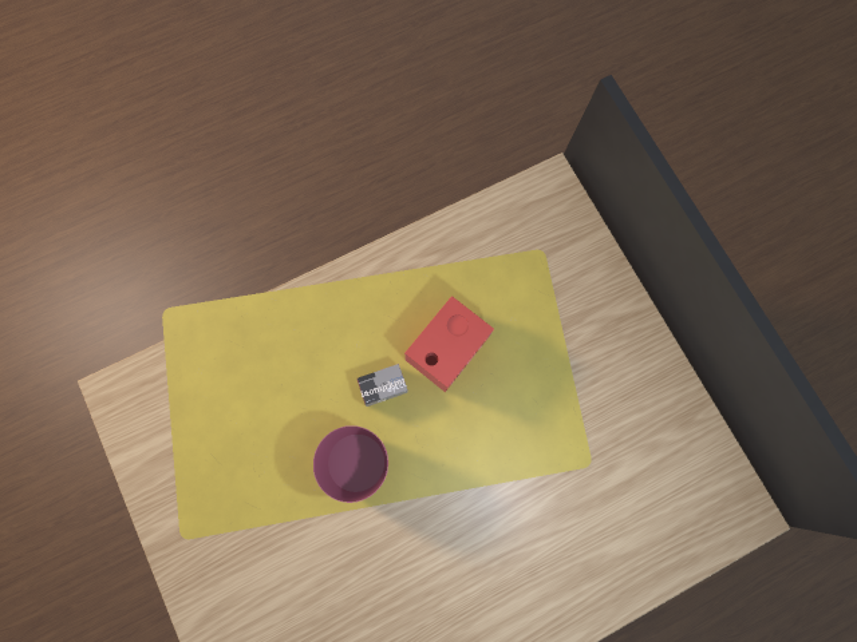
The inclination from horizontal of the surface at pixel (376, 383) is 0 deg.
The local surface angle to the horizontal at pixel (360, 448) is 0 deg.
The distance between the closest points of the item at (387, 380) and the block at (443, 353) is 1.5 centimeters.
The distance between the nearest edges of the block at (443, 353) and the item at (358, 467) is 12.6 centimeters.
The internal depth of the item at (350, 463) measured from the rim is 8.9 centimeters.
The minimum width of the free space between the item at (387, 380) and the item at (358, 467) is 3.9 centimeters.
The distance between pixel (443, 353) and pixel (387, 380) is 10.5 centimeters.
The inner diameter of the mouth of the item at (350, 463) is 11.0 centimeters.
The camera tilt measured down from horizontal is 77 deg.
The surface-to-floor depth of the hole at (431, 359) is 3.3 centimeters.
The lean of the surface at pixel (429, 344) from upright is 90 deg.
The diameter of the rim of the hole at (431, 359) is 2.1 centimeters.
